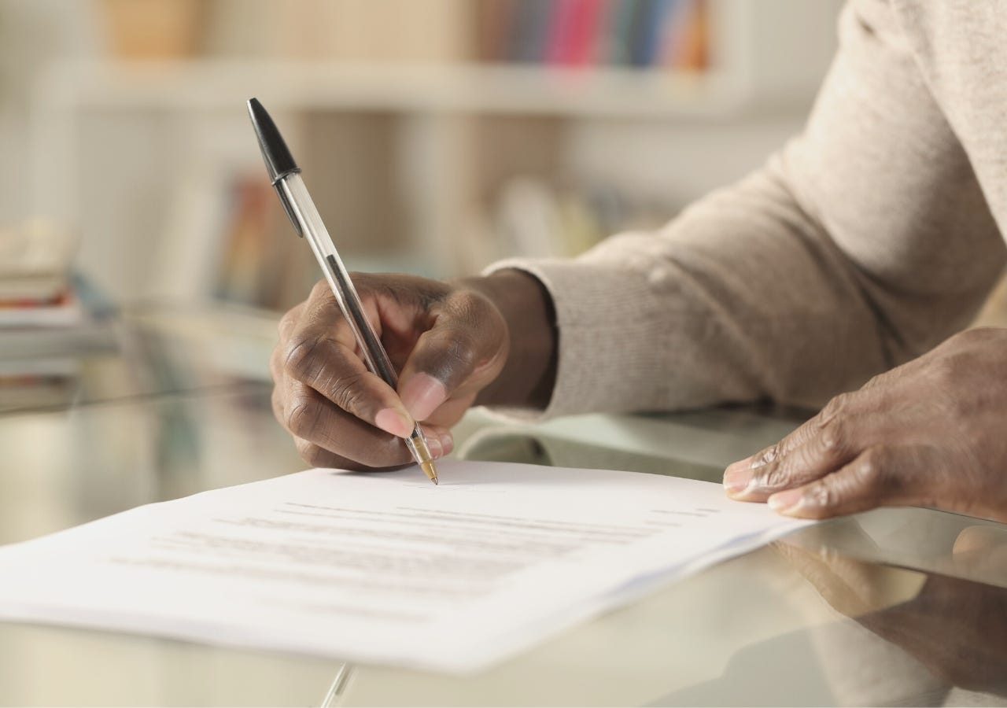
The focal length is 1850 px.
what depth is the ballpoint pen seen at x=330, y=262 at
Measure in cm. 67.0 cm.
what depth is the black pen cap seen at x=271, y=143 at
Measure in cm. 67.9 cm.
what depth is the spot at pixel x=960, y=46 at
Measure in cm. 76.2 cm.
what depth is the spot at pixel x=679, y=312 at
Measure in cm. 79.3 cm.
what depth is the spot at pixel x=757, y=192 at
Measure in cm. 89.1 cm.
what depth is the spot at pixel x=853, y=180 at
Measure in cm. 85.0 cm.
